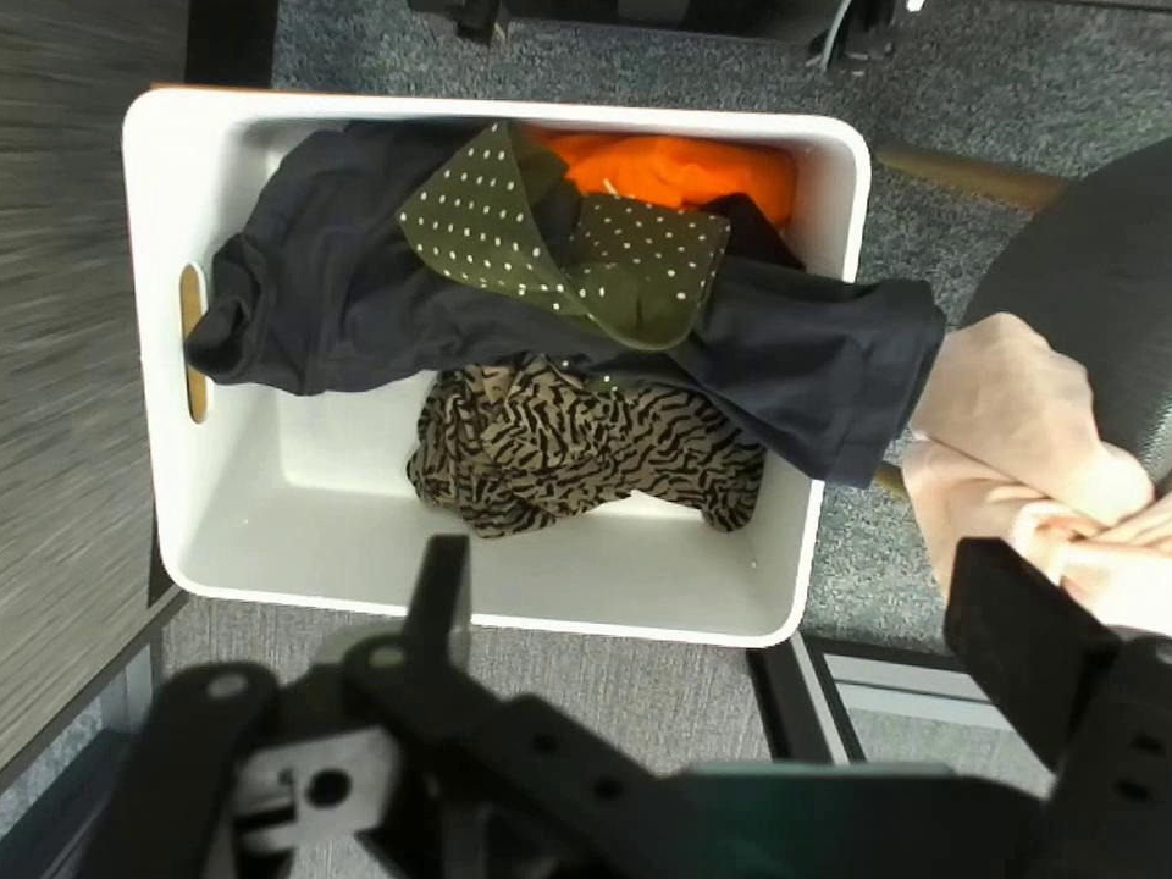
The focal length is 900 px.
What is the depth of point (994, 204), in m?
1.17
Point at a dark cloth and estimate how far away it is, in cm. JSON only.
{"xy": [810, 349], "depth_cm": 46.4}
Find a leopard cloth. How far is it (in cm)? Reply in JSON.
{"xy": [543, 447], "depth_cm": 58.9}
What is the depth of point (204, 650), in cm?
156.2
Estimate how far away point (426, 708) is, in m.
0.10
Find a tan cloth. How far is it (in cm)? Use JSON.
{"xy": [1015, 477], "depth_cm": 51.1}
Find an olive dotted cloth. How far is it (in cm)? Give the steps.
Position in the image: (630, 276)
Opposite edges: (429, 178), (705, 301)
Size in the image = sqrt((705 - 429)**2 + (301 - 178)**2) = 302 px
Physical size ~ 16.8 cm
Distance = focal length * physical size / size in the image = 900 * 16.8 / 302 = 50.1 cm
